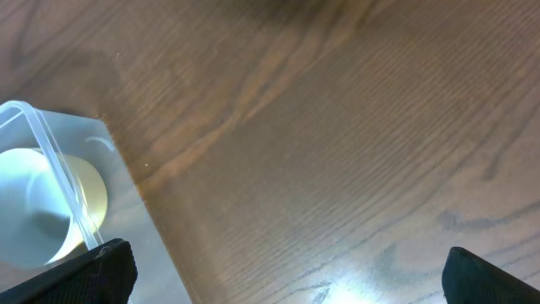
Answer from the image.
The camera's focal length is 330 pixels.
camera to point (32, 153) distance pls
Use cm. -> 32.4 cm from the camera.
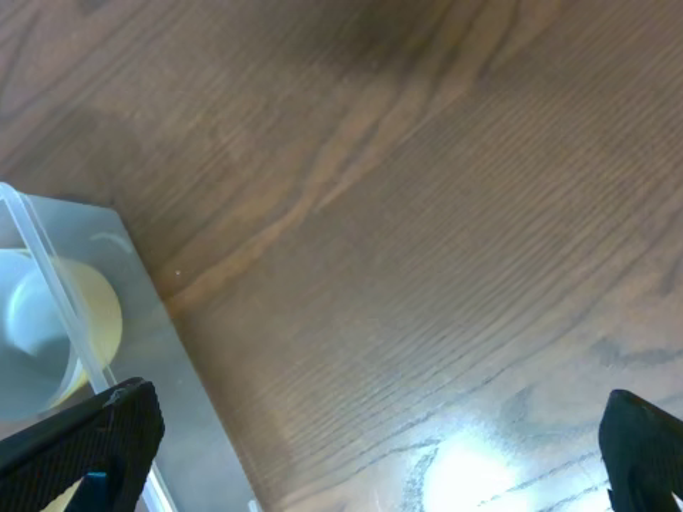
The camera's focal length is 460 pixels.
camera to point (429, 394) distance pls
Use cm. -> 31.6 cm from the camera.
